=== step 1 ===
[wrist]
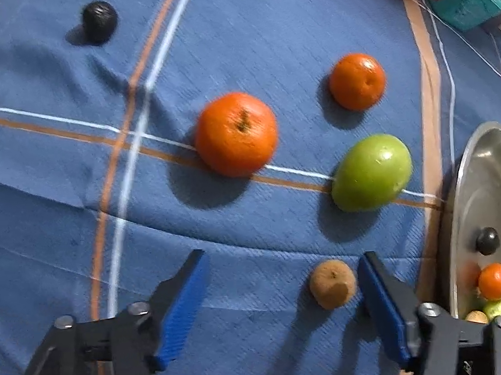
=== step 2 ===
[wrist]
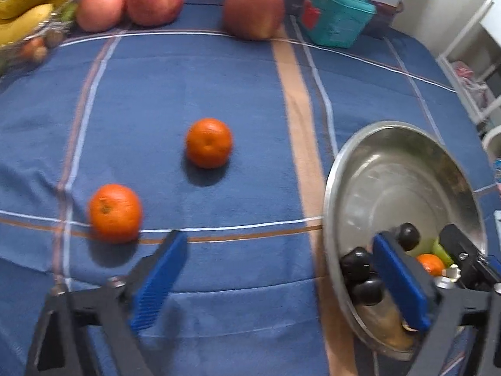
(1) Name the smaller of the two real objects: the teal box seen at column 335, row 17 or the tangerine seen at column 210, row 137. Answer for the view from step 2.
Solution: tangerine
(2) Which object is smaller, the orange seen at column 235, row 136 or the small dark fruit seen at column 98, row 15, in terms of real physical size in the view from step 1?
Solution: small dark fruit
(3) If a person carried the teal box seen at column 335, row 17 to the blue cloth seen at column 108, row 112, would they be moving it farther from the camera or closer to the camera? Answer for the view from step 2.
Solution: closer
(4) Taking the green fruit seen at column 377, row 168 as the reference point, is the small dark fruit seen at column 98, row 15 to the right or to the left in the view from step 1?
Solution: left
